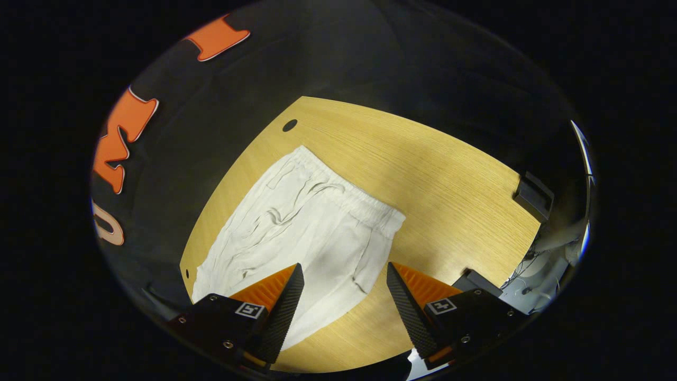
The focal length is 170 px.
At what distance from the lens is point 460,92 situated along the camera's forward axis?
0.43 m

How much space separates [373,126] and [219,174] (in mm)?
520

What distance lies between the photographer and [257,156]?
439 millimetres

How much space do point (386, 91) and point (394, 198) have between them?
53.4cm

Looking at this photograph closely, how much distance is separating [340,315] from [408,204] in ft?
0.66

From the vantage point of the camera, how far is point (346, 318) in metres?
0.17

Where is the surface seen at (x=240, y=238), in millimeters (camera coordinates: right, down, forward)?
(-222, 113, 321)

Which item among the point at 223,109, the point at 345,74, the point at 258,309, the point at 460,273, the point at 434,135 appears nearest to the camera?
the point at 258,309

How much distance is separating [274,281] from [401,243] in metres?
0.16

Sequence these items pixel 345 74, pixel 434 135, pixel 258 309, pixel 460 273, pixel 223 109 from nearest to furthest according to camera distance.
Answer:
1. pixel 258 309
2. pixel 460 273
3. pixel 434 135
4. pixel 223 109
5. pixel 345 74

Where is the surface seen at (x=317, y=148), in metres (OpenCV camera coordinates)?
(-0.048, -0.110, 0.346)

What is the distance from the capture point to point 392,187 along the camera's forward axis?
0.24 meters

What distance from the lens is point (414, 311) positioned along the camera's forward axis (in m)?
0.07

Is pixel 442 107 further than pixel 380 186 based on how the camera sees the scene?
Yes

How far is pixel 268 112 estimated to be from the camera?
47.5 cm

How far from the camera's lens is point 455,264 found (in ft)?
0.52

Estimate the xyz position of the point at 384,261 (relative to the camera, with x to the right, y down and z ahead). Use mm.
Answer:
(57, 94, 192)

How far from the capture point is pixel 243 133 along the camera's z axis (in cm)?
45.4

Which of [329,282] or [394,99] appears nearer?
[329,282]

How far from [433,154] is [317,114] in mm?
327

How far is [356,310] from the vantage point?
0.17 metres

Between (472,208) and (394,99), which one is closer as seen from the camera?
(472,208)

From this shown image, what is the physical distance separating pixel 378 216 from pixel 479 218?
0.478 feet
